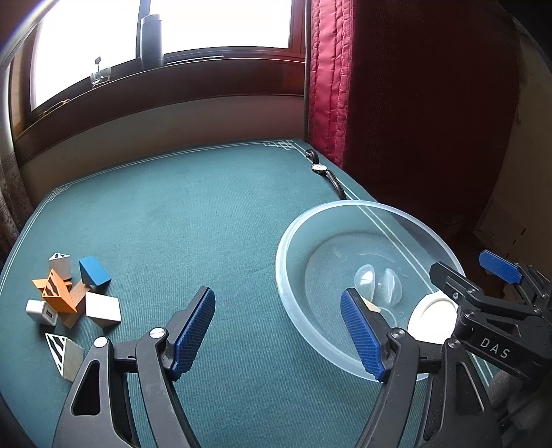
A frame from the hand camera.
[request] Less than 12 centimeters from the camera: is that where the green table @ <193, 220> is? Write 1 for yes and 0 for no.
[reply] 0
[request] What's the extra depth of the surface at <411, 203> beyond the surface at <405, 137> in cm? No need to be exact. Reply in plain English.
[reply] Roughly 16 centimeters.
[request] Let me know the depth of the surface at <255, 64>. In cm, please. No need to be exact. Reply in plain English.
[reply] It's roughly 43 centimeters from the lens.
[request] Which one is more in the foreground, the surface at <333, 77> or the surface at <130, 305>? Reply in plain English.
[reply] That would be the surface at <130, 305>.
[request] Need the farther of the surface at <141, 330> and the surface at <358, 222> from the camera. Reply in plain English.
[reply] I'd go with the surface at <358, 222>.
